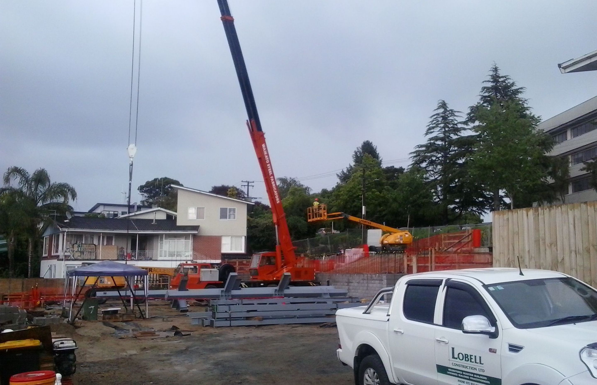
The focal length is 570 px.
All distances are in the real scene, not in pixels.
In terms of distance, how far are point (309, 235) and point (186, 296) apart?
4615 centimetres

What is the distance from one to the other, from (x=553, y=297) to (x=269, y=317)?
14213 mm

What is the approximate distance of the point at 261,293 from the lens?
65.1 ft

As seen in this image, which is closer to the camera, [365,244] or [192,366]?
[192,366]

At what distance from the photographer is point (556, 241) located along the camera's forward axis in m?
11.2

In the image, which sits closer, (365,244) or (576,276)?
(576,276)

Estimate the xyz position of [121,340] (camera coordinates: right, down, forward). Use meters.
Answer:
(-4.98, 4.15, 15.94)

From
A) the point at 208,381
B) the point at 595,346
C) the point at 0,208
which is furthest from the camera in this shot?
the point at 0,208

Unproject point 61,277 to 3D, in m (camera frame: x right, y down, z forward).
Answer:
(-18.84, 6.72, 45.06)

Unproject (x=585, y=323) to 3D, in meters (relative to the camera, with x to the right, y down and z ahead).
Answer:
(2.70, 1.23, 5.33)

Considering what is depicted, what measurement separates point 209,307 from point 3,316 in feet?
26.0

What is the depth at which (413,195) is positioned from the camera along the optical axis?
51.8 m

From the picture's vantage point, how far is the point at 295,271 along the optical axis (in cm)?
2797

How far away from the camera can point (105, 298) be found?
24578 millimetres

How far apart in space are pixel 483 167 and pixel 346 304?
73.6ft

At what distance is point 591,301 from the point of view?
595 centimetres

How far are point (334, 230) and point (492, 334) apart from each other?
197 ft

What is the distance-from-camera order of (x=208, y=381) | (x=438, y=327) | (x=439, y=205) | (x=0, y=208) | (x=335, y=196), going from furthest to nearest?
(x=335, y=196) → (x=439, y=205) → (x=0, y=208) → (x=208, y=381) → (x=438, y=327)

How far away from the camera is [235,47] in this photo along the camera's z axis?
80.2 ft

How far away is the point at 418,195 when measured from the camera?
51.5 meters

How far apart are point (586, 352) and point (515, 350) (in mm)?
674

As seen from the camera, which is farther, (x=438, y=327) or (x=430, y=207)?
(x=430, y=207)

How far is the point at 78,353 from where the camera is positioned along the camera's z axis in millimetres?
13703
